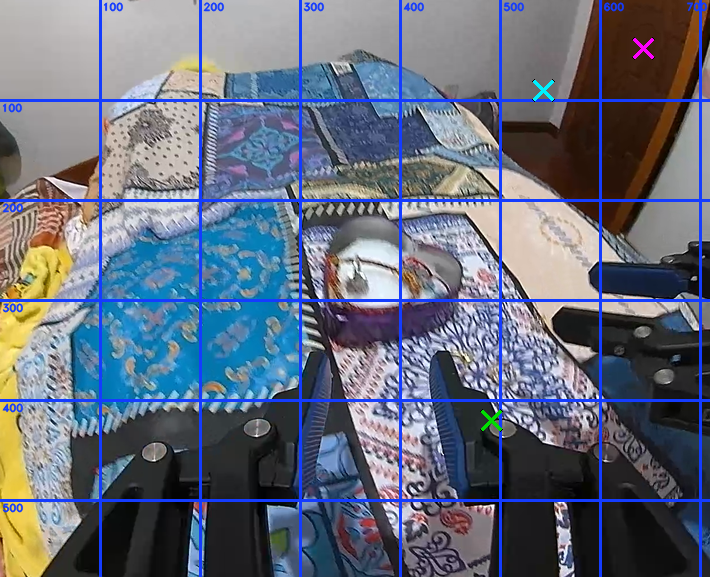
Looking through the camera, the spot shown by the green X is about 8.2 cm away.
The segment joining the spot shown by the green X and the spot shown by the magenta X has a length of 207.5 cm.
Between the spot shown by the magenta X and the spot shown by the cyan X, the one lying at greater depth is the spot shown by the cyan X.
